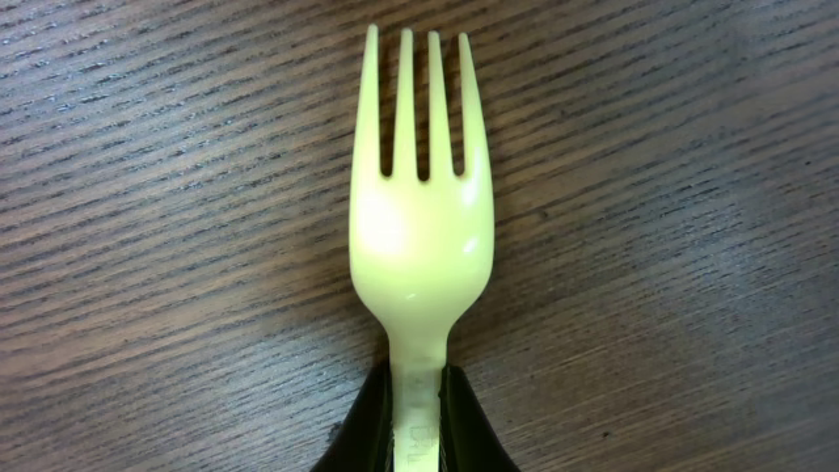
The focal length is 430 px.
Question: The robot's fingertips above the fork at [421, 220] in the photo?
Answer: No.

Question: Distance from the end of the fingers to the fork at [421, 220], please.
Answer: 4.1 centimetres.

